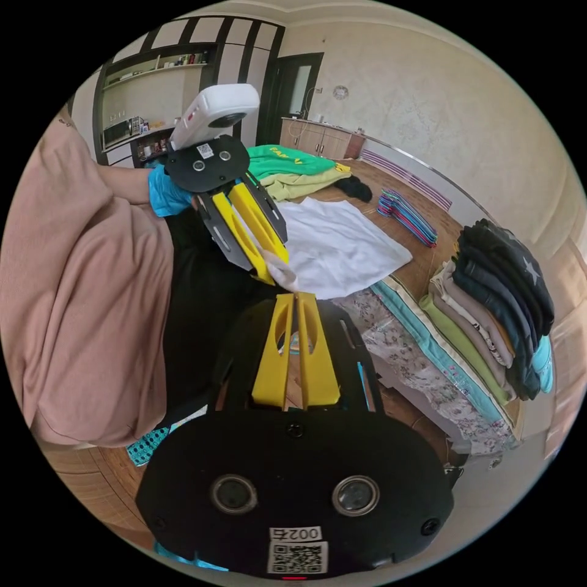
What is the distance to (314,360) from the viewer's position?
73 millimetres

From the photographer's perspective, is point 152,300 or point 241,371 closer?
point 241,371

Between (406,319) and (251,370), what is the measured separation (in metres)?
0.56

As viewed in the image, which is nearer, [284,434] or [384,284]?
[284,434]

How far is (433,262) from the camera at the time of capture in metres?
0.65

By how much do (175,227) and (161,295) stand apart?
20.7 cm

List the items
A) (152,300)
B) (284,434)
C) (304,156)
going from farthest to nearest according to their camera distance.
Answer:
(304,156), (152,300), (284,434)

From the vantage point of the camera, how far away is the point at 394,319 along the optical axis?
51.7cm

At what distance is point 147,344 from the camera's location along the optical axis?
0.450ft

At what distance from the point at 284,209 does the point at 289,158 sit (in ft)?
2.05

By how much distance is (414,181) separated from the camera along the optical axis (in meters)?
1.59

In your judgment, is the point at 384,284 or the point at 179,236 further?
the point at 384,284

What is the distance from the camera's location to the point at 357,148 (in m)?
1.72

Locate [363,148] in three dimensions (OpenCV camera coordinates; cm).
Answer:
(97.1, -210.7, 177.4)

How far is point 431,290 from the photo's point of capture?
462 millimetres

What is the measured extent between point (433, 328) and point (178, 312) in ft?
2.19

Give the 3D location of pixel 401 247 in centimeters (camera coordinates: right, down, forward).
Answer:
(41.2, -19.3, 57.5)

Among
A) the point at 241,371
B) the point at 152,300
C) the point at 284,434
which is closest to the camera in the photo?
the point at 284,434

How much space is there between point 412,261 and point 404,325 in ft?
0.93

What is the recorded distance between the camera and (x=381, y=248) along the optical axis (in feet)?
1.81

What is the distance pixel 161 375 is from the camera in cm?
14.1

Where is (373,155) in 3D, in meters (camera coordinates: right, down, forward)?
(1.092, -1.964, 1.743)

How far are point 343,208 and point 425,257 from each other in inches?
17.50
